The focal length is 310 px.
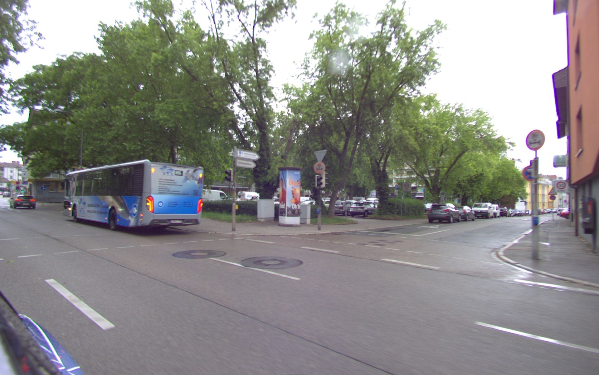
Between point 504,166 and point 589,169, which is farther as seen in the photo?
point 504,166

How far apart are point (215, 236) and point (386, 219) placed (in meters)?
19.4

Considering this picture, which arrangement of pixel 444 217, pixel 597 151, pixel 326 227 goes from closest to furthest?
pixel 597 151
pixel 326 227
pixel 444 217

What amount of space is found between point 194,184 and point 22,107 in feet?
127

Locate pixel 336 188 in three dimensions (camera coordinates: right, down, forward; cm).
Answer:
(318, 14, 2365)

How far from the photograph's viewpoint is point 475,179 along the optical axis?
5270cm

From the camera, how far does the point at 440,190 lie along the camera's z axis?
135 feet

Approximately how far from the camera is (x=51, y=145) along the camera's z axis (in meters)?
36.6

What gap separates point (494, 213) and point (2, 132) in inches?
2376

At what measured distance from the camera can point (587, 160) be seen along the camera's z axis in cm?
1082

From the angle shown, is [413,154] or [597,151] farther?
[413,154]

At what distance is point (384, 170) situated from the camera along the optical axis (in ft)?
98.4

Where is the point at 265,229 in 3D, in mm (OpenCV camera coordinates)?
(-1466, 2122, 15844)

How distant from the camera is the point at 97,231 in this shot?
1358 cm

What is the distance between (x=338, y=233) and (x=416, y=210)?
20473mm

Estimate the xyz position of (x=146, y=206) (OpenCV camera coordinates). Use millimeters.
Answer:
(-5555, 736, 11615)

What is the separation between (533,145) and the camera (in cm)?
866

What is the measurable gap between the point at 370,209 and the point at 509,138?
730 inches

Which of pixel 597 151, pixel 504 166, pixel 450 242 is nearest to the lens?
pixel 597 151

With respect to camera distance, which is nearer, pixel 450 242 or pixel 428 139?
pixel 450 242

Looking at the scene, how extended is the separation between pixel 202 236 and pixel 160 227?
5.43ft

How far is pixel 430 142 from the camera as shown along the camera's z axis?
26.6m

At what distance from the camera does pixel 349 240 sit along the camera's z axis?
1254cm
